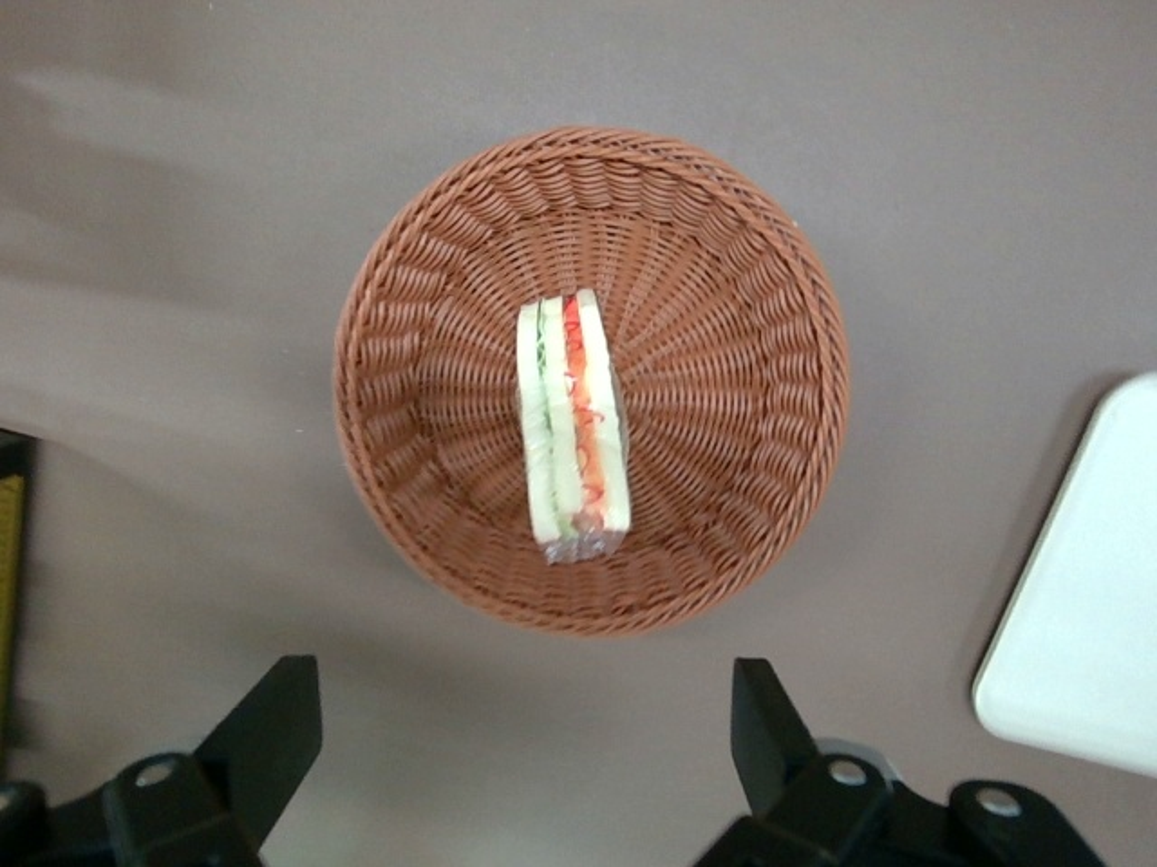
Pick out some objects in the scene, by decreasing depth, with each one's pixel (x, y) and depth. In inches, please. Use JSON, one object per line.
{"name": "white plastic tray", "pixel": [1071, 663], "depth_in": 19.2}
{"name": "black and yellow box", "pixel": [15, 450], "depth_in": 18.0}
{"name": "brown wicker basket", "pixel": [725, 333], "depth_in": 16.9}
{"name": "wrapped sandwich", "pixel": [572, 418], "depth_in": 14.4}

